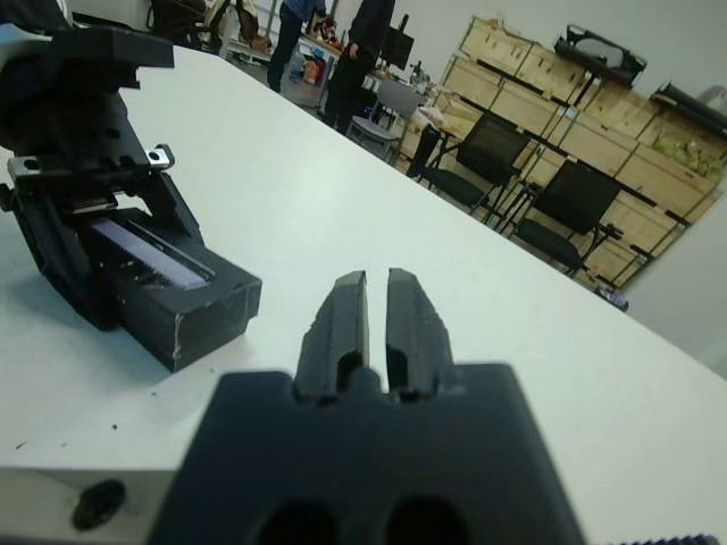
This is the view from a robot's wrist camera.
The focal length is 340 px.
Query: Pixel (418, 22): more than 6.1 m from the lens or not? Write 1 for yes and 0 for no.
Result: 0
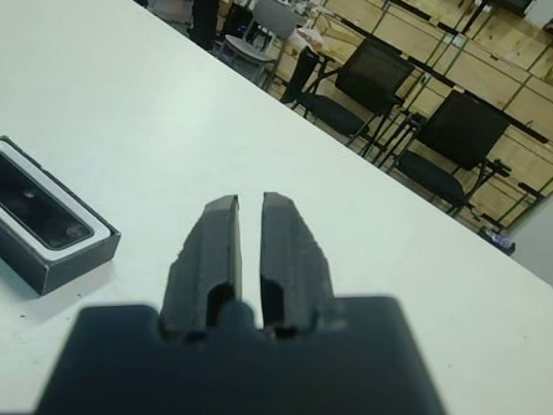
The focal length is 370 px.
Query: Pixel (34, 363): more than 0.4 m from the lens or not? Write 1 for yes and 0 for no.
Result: 0
